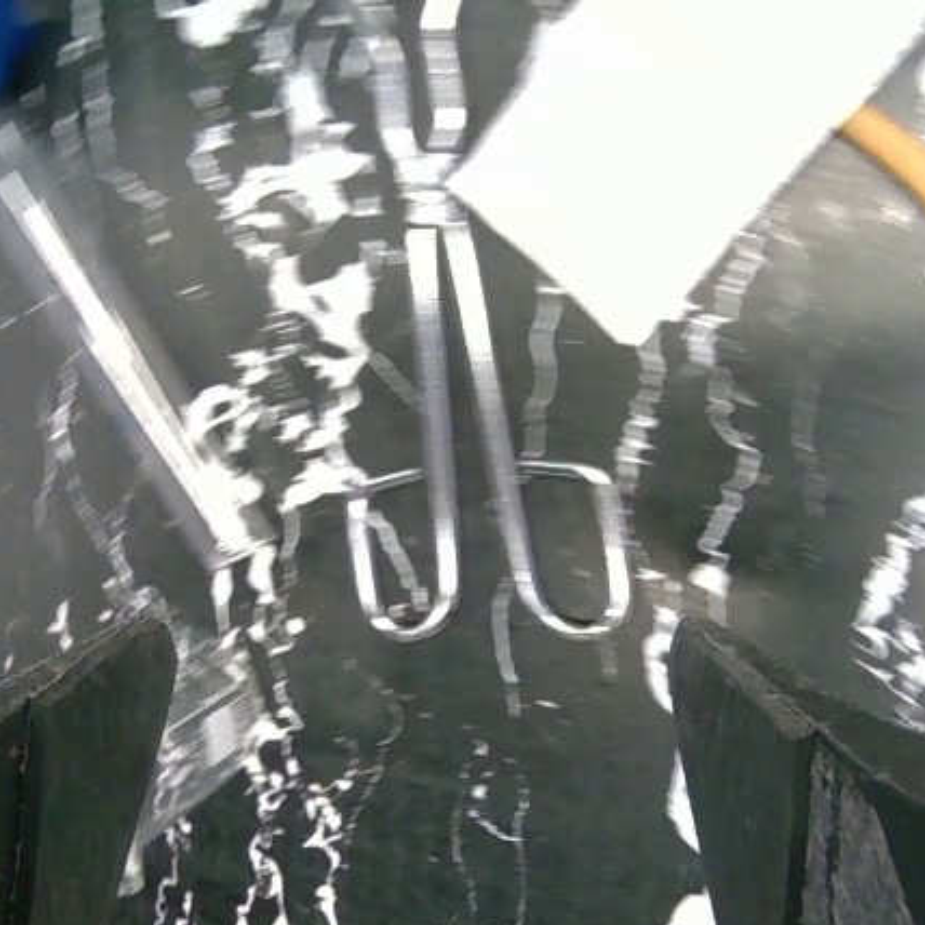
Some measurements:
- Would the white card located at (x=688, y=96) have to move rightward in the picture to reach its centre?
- no
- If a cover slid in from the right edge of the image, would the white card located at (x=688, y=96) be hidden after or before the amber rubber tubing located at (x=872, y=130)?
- after
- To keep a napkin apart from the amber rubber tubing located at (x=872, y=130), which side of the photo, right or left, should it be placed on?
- left
